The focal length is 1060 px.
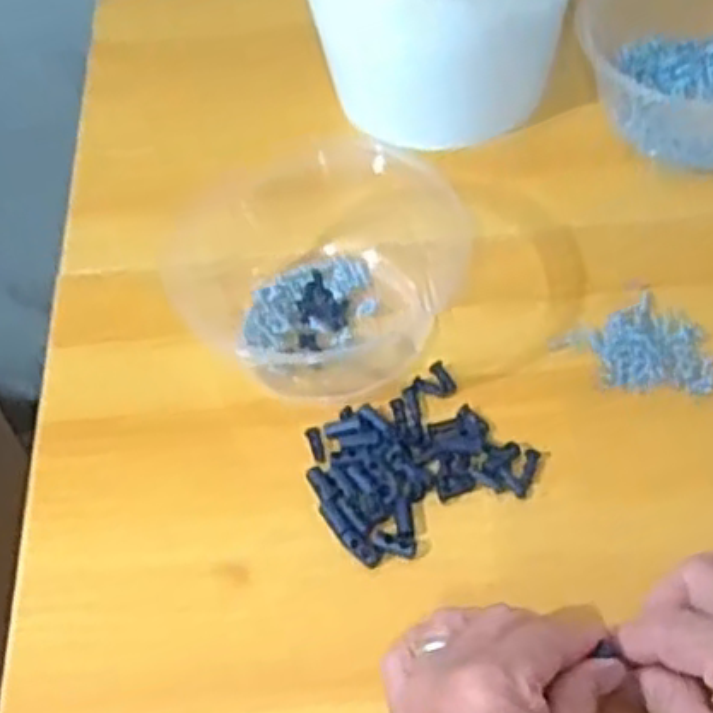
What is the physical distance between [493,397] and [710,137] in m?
0.19

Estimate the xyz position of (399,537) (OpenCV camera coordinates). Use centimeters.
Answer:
(1.8, 7.5, 43.1)

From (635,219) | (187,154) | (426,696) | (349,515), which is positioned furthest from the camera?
(187,154)

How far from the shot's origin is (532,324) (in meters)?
0.50

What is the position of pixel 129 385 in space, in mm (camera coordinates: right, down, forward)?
(-105, 15, 502)

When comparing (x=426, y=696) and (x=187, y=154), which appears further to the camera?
(x=187, y=154)

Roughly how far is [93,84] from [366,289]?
244mm

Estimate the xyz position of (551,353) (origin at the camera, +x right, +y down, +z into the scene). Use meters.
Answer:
(0.090, -0.001, 0.492)

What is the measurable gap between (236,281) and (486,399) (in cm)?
14.1

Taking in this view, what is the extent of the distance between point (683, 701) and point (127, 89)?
0.47m

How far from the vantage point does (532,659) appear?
0.34 meters

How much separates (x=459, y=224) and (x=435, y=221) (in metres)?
0.01

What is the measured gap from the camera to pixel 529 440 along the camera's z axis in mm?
463

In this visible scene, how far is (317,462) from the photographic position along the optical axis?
18.15 inches

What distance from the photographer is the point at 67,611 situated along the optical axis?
17.01 inches

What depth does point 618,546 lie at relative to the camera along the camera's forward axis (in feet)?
1.39

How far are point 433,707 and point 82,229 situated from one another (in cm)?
33.4

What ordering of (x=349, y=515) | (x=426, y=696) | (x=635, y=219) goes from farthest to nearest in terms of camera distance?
(x=635, y=219)
(x=349, y=515)
(x=426, y=696)

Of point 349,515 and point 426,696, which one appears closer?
point 426,696

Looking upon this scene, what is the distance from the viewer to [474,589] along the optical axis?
417 mm

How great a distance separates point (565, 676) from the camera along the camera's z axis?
1.164ft

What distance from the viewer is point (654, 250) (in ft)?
1.73
